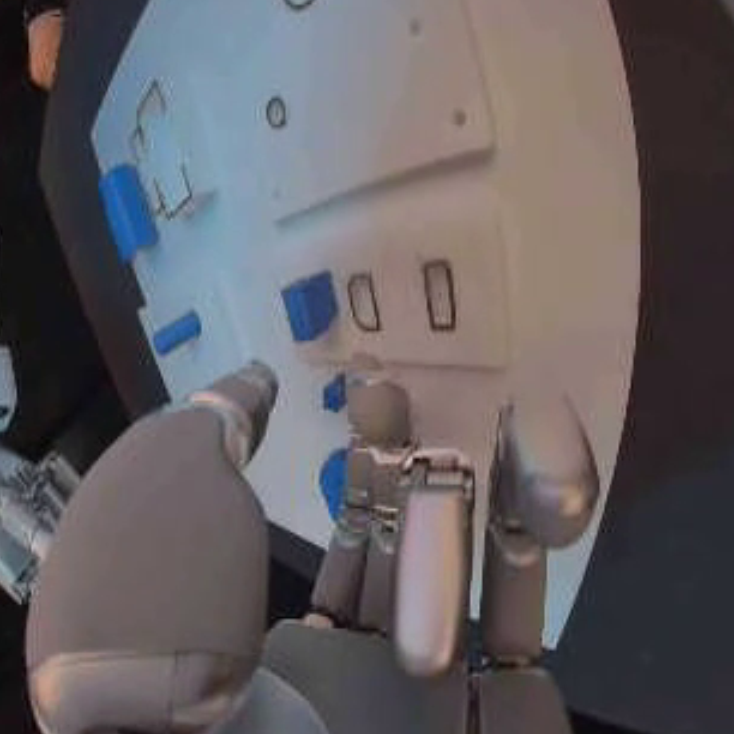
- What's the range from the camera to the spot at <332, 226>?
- 0.153 meters
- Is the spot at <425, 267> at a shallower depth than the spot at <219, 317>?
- Yes
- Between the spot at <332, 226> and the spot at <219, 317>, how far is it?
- 0.117 meters
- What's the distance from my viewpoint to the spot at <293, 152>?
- 0.142 meters
